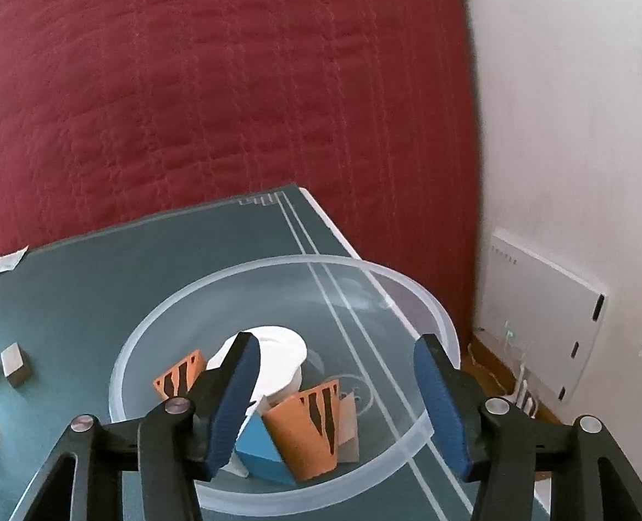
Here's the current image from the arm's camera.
Question: At what distance from the camera does pixel x=425, y=437 appear? Answer in centimeters. A rough figure will do. Answer in JSON.
Answer: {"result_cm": 13}

Question: At what distance from the camera does pixel x=604, y=233 appear? Answer in centimeters. A rough figure will do. Answer in JSON.
Answer: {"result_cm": 49}

Question: At what distance from the camera does pixel x=161, y=311 appear? Answer in centimeters. A rough figure will do. Answer in JSON.
Answer: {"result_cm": 24}

Question: At what distance from the camera does pixel x=466, y=497 appear? Answer in centimeters. A rough figure will do. Answer in JSON.
Answer: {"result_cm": 12}

Question: At what distance from the camera does pixel x=498, y=504 appear? Answer in centimeters. A rough figure will do. Answer in JSON.
Answer: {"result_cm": 4}

Question: At what distance from the camera does pixel x=249, y=251 appear? Answer in centimeters. A rough figure will do. Answer in JSON.
Answer: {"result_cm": 41}

